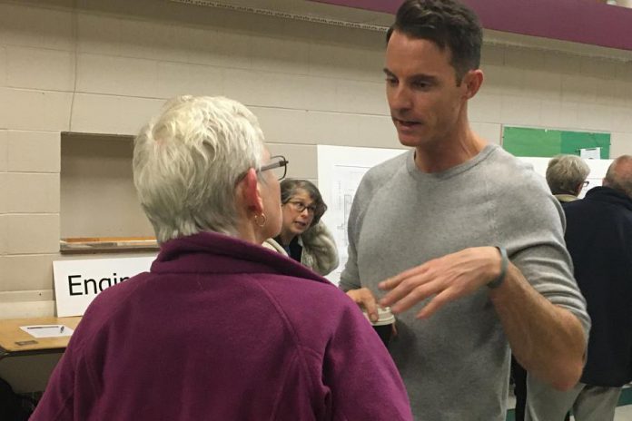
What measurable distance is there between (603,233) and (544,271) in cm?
219

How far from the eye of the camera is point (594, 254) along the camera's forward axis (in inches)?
128

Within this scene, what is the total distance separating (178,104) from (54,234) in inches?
108

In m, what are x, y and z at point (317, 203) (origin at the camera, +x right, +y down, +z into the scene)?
(0.01, -0.04, 3.87)

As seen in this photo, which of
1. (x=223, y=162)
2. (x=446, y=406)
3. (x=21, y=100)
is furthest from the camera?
(x=21, y=100)

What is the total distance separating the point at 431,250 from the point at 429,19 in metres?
0.46

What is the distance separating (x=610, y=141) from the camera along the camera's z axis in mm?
5426

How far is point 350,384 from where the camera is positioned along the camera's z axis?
0.95 m

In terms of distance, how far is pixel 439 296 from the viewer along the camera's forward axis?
105cm

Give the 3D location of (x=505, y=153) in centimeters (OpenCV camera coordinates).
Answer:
(39, -12, 142)

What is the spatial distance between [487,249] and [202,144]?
0.49 m

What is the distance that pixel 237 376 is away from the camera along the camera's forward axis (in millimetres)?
945

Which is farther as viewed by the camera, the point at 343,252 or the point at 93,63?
the point at 343,252

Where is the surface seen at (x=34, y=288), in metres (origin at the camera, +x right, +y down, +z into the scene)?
(-1.45, 0.40, 3.54)

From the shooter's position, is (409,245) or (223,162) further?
(409,245)

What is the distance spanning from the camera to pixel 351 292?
1426 mm

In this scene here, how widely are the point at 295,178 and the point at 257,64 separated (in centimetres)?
70

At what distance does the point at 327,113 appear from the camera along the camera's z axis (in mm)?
4258

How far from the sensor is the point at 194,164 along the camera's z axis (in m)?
1.02

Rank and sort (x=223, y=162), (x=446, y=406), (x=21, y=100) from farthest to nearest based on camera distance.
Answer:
(x=21, y=100) > (x=446, y=406) > (x=223, y=162)

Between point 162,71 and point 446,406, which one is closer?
point 446,406

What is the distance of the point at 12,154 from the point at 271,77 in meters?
1.49

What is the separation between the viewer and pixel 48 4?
11.4 feet
